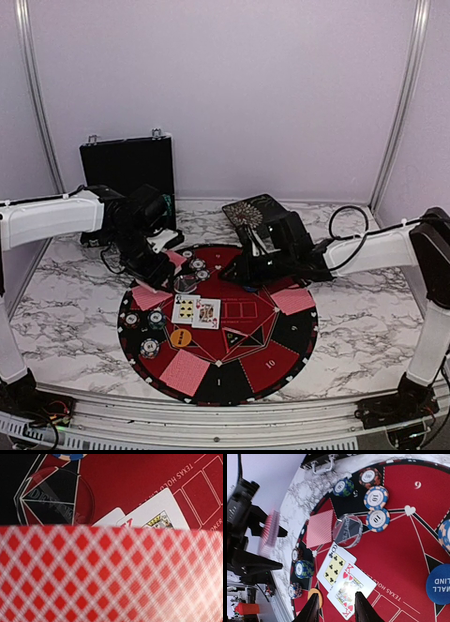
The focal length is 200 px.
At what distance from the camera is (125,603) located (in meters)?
0.038

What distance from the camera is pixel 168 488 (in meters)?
0.183

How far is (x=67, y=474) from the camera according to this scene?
152 millimetres

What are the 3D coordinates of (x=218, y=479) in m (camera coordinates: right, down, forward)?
(0.120, -0.067, 0.201)

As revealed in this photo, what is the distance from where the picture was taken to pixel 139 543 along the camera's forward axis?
0.123 feet

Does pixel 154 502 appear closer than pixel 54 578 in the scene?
No

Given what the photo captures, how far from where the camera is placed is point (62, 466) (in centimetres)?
15.4

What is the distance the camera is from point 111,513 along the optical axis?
0.168 meters

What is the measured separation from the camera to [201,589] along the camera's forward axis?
0.132 feet

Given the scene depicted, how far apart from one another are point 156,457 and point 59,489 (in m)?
0.094

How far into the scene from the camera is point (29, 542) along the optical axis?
35mm

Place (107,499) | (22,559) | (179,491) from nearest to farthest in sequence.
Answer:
1. (22,559)
2. (107,499)
3. (179,491)

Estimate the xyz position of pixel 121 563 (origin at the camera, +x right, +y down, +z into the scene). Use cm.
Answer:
(0.2, 0.5, 3.7)

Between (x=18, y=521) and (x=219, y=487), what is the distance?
0.671ft

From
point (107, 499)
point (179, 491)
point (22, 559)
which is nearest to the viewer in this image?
point (22, 559)

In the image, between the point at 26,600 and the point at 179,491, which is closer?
the point at 26,600

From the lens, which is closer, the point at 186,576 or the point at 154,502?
the point at 186,576

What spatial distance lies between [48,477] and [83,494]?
1.19 inches

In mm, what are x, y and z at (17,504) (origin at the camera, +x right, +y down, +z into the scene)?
(-71, -27, 143)

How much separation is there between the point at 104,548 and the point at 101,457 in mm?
144

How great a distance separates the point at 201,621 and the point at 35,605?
1.46 inches

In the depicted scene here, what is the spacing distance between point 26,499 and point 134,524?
91 mm

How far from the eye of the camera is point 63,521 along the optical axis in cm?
15.2
